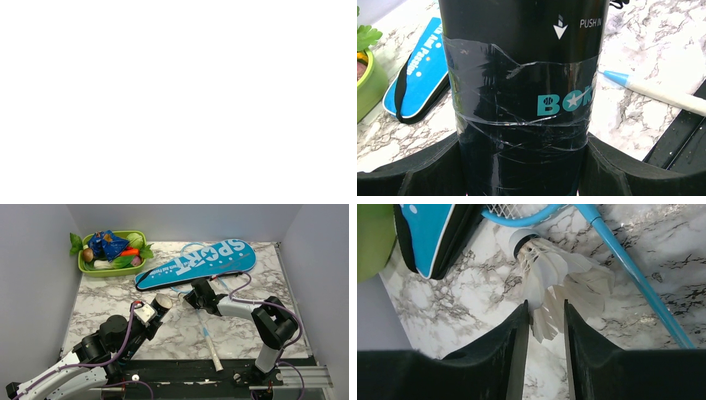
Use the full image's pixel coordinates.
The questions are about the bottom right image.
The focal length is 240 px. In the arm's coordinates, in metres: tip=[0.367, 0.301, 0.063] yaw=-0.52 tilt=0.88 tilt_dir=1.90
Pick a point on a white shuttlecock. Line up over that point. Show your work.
White shuttlecock: pixel (554, 274)
Spot straight below the gripper: (546, 310)
Offset right in the image ≈ 0.007 m
Offset up in the image ≈ 0.025 m
Image right, in the arm's axes = (cos(yaw), sin(yaw)) = (cos(-0.52), sin(-0.52)) = (0.868, -0.497)
Image up, in the arm's axes = (-sin(yaw), cos(yaw)) = (0.497, 0.868)
Move = offset right × image right + offset up × image up = 0.007 × (0.868, -0.497) + 0.025 × (0.497, 0.868) = (0.019, 0.018) m
Goal = tip + move = (0.367, 0.301) + (0.019, 0.018) = (0.386, 0.319) m
Distance to move = √(0.019² + 0.018²) = 0.026 m
Lined up before the move (within 0.02 m)? 0.026 ≥ 0.02, so no
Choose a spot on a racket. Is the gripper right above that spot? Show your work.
Racket: pixel (602, 233)
Spot straight below the gripper: (546, 310)
Offset right in the image ≈ 0.016 m
Offset up in the image ≈ 0.045 m
Image right, in the arm's axes = (cos(yaw), sin(yaw)) = (cos(-0.52), sin(-0.52)) = (0.868, -0.497)
Image up, in the arm's axes = (-sin(yaw), cos(yaw)) = (0.497, 0.868)
Move = offset right × image right + offset up × image up = 0.016 × (0.868, -0.497) + 0.045 × (0.497, 0.868) = (0.036, 0.031) m
Goal = tip + move = (0.367, 0.301) + (0.036, 0.031) = (0.403, 0.332) m
Distance to move = √(0.036² + 0.031²) = 0.048 m
Lined up (within 0.02 m)? 0.048 ≥ 0.02, so no
